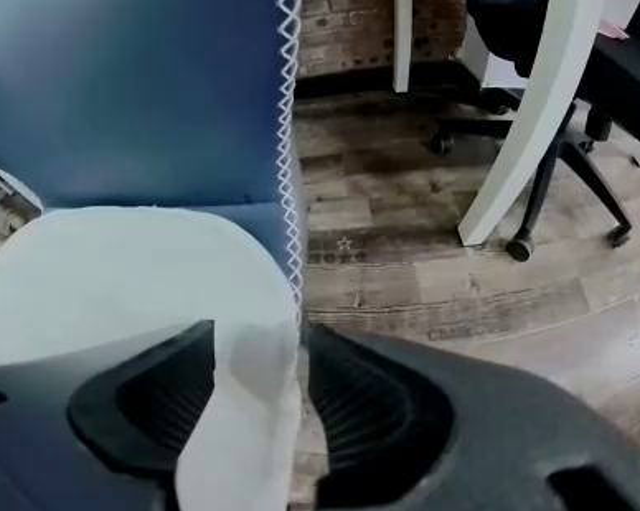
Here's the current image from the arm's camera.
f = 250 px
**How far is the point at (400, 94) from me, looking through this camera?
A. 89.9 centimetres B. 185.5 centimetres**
A

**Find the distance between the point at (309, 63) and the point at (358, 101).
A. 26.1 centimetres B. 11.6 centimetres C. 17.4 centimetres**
A

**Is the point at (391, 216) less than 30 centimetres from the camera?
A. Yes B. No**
B

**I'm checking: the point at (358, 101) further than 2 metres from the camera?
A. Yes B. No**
B

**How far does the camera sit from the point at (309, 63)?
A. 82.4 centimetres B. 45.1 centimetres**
A

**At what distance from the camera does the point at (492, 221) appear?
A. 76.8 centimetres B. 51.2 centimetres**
B

